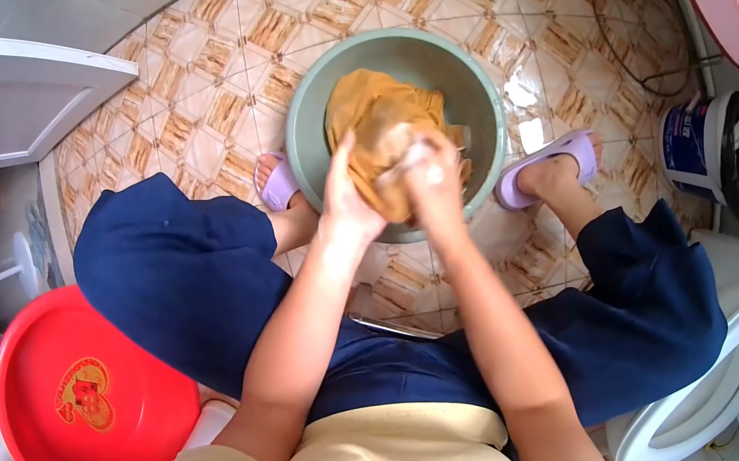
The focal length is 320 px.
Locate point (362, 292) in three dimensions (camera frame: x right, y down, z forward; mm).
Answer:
(-14, 130, 653)

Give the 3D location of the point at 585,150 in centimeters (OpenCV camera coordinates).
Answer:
(41.7, -15.8, 49.2)

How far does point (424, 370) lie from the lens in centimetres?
33.8

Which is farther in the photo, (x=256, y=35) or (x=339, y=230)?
(x=256, y=35)

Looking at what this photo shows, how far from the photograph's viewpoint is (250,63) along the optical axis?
581mm

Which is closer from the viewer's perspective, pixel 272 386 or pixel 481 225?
pixel 272 386

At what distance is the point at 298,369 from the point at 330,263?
12.1cm

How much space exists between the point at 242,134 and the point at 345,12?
34.1 centimetres

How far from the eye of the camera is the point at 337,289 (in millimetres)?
341

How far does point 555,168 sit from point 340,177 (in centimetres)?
39.1

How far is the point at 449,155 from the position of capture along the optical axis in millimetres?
362

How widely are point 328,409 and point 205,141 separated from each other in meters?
0.616

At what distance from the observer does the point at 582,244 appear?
39.6cm

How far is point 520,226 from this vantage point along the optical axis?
60.5 centimetres

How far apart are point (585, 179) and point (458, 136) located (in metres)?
0.264

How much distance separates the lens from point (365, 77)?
49.6 centimetres

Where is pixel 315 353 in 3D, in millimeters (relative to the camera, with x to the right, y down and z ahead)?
(-59, 131, 315)

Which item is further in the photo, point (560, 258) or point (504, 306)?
point (560, 258)

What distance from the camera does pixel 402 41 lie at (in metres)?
0.444

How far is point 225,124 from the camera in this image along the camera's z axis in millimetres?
620

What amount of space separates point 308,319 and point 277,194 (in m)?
0.326
